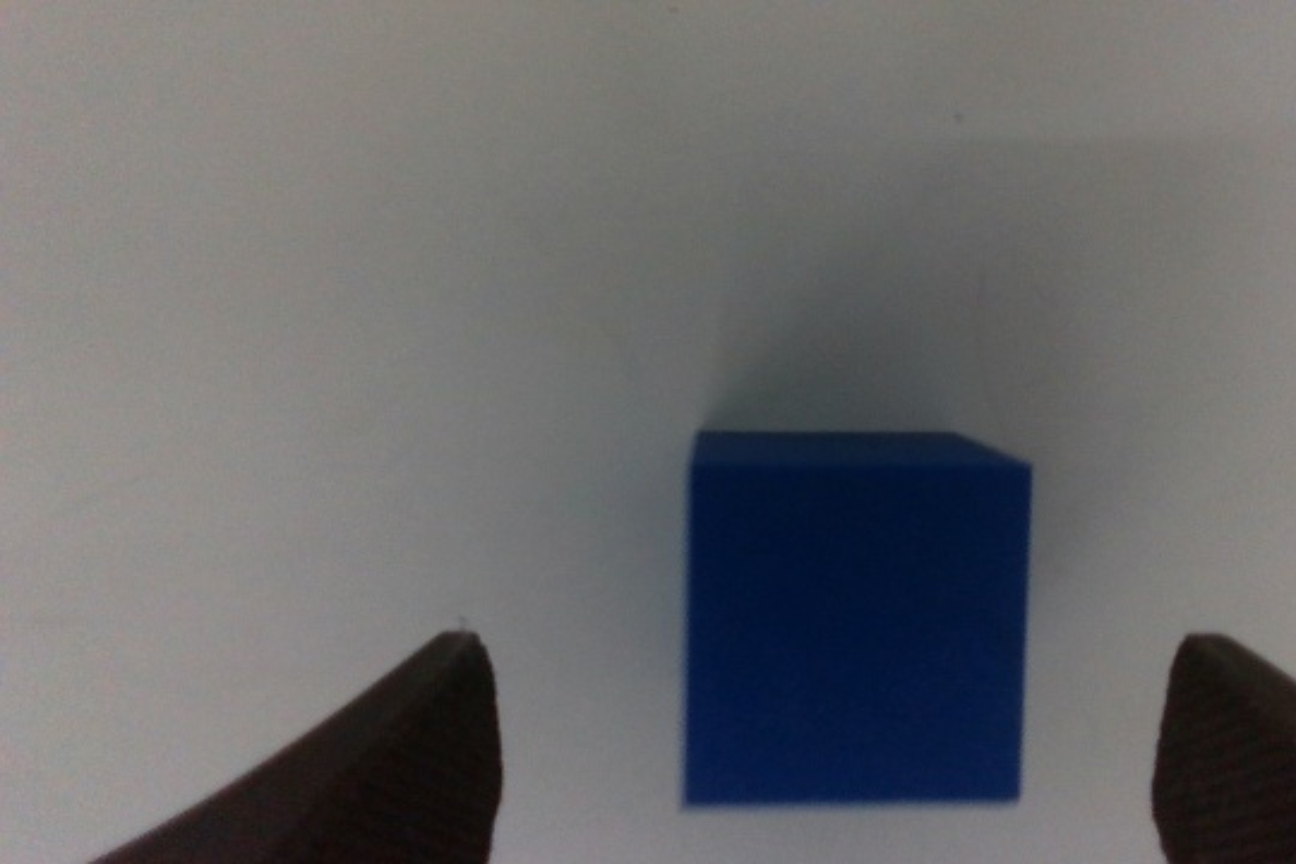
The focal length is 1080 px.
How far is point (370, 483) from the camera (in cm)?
19.4
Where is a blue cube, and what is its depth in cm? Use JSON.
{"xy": [858, 615], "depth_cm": 15.0}
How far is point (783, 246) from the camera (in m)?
0.194
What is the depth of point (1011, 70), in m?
0.193
